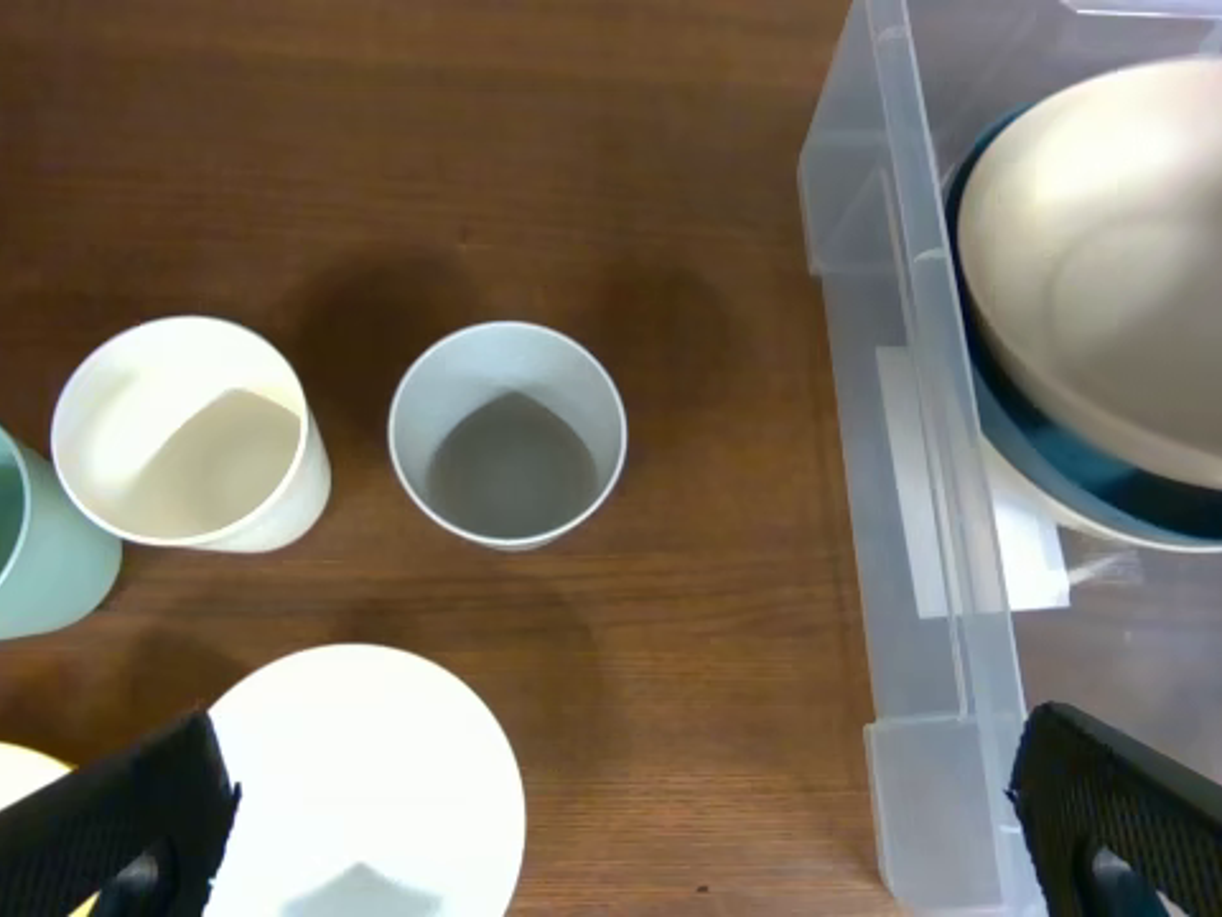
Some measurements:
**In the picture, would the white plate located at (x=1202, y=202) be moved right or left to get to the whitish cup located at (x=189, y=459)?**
Left.

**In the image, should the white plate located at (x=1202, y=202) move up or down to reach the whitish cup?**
Down.

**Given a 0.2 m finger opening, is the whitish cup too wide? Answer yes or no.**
No.

